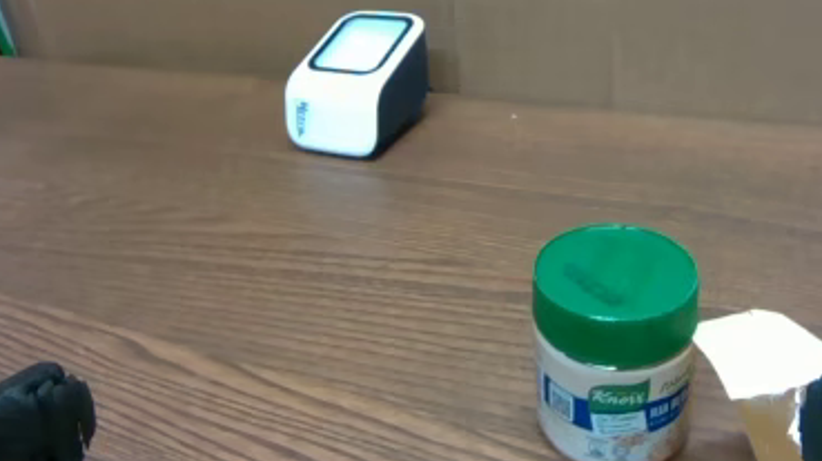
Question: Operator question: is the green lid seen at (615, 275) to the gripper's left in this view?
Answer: no

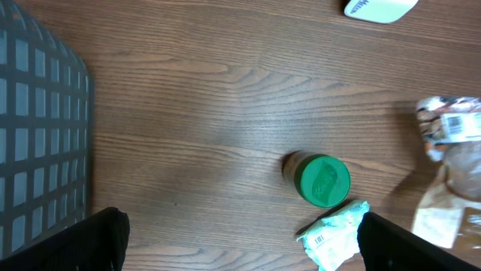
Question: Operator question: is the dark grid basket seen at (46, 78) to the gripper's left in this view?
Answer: yes

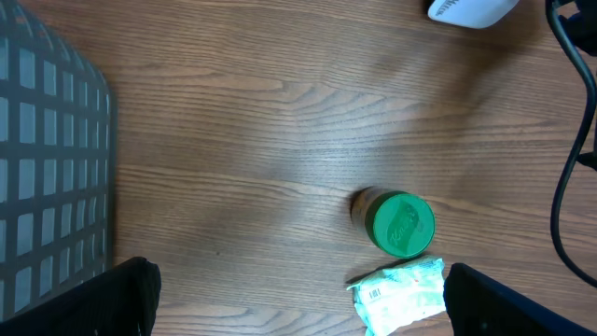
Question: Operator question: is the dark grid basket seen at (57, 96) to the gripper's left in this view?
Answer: yes

